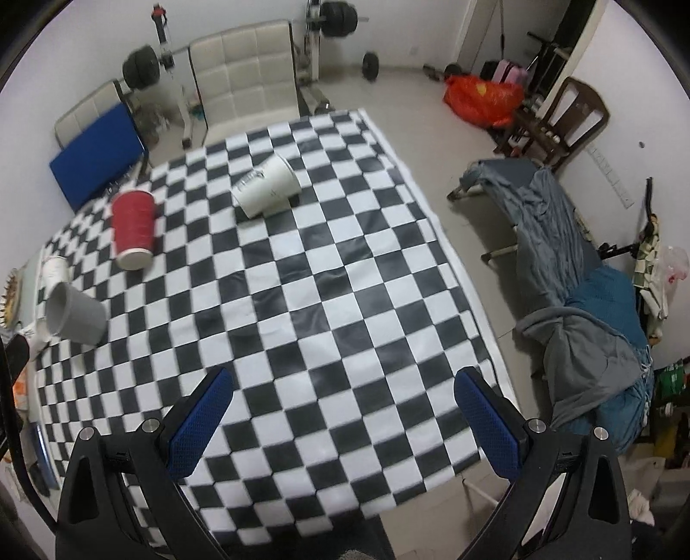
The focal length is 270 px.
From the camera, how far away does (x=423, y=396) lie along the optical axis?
1.099ft

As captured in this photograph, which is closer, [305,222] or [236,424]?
[236,424]

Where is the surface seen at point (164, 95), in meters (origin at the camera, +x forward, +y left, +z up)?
(1.371, 1.475, 1.632)

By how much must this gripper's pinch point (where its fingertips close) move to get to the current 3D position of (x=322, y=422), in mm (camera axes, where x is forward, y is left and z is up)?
(187, 27, -133)

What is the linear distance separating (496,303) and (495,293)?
0.183 feet

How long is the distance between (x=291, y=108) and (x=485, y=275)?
1281 millimetres

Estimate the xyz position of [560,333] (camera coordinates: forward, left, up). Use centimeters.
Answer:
(87.8, -96.8, -18.4)

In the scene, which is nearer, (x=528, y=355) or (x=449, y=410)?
(x=449, y=410)

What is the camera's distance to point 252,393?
1.057 feet

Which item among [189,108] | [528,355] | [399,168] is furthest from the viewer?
[189,108]

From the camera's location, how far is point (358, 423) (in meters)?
0.319

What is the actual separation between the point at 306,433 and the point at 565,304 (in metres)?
1.330

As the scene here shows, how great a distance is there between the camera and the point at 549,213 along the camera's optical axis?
1.148 metres

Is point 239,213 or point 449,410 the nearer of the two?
point 449,410

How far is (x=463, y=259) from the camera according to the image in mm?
1310

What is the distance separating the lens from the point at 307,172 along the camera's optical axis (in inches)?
17.61

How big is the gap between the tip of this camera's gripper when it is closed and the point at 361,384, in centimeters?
22.5

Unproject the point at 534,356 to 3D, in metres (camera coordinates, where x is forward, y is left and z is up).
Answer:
(1.159, -1.060, -0.352)

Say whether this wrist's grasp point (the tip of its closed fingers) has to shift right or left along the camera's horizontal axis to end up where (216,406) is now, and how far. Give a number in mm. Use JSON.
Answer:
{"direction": "left", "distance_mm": 53}

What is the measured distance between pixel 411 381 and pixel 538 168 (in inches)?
70.42

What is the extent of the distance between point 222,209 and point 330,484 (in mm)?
458

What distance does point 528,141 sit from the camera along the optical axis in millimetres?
1564

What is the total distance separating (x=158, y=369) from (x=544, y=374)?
5.096 ft

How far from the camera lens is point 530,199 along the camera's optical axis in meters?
1.142

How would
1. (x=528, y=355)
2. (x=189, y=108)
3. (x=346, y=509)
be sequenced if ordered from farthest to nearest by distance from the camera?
(x=189, y=108) > (x=528, y=355) > (x=346, y=509)

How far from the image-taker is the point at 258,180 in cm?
36.0

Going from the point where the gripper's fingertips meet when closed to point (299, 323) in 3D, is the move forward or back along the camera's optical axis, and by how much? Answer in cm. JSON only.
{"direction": "forward", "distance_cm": 22.9}
